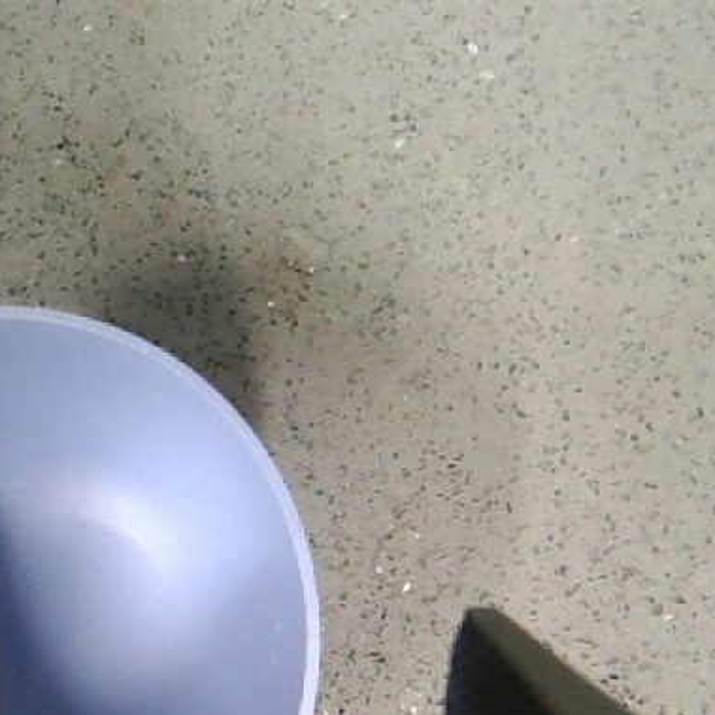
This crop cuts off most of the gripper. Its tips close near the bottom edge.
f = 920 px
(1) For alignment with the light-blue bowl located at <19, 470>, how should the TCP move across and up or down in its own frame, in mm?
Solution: 57 millimeters left, 28 millimeters down
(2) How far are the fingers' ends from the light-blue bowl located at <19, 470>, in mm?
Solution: 152 millimeters
